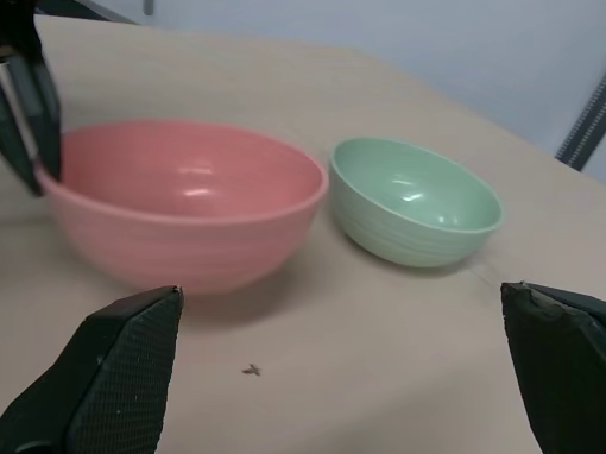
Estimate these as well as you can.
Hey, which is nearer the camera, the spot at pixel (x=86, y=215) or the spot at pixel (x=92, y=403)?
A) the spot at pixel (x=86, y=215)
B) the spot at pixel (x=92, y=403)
B)
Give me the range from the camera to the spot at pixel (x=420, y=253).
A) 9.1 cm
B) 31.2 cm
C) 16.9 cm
B)
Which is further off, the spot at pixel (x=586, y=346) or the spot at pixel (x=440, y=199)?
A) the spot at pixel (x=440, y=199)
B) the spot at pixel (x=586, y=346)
A)
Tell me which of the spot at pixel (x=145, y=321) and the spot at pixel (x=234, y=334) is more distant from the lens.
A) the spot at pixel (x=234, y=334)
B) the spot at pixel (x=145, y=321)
A)
